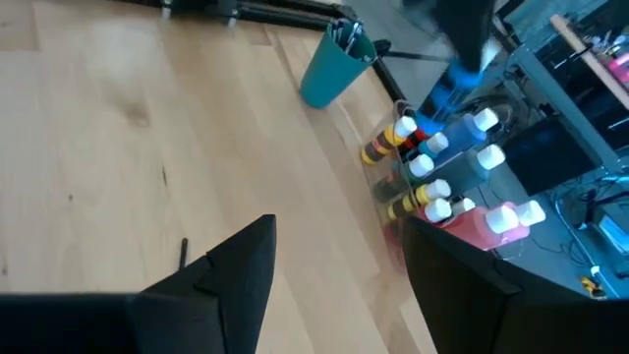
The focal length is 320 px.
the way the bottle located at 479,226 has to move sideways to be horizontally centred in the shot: left.
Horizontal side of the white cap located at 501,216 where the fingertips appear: left
